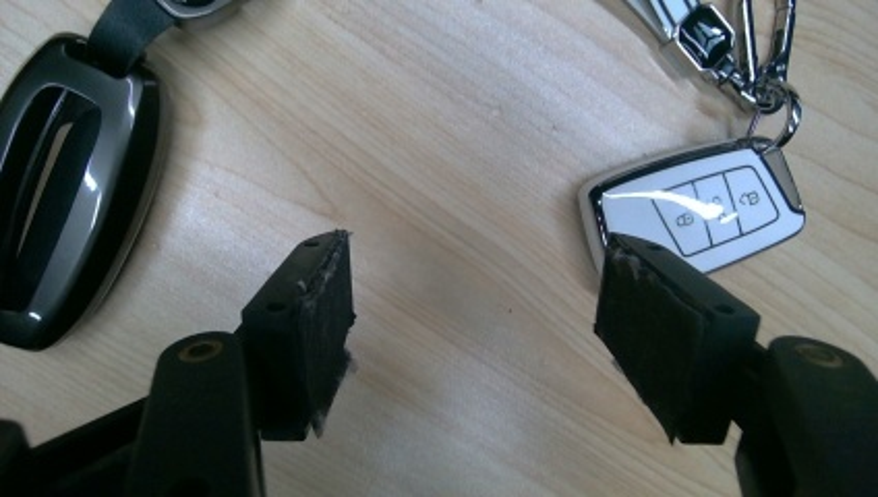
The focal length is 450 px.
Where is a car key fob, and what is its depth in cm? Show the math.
Location: (705, 201)
Edges: (589, 238), (794, 187)
Size in the image = √((794 - 589)² + (238 - 187)²) = 211 px
True size ≈ 6.6 cm
Distance from the camera = focal length × true size / size in the image = 450 × 6.6 / 211 = 14.1 cm
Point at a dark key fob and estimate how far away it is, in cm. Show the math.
Location: (81, 117)
Edges: (82, 38), (82, 315)
Size in the image = 315 - 38 = 277 px
True size ≈ 7.6 cm
Distance from the camera = focal length × true size / size in the image = 450 × 7.6 / 277 = 12.3 cm
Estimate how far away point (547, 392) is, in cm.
15.7
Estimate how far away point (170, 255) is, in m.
0.14
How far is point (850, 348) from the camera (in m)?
0.17
